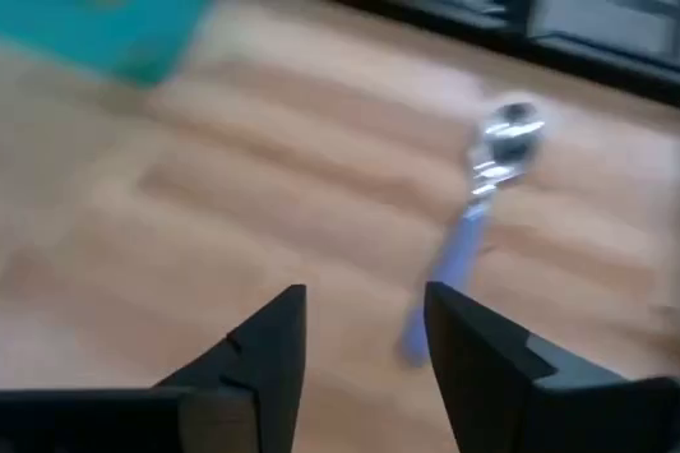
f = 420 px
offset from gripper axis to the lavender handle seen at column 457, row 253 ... 64 millimeters to the right, 40 millimeters down
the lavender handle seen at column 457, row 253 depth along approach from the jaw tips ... 123 millimeters
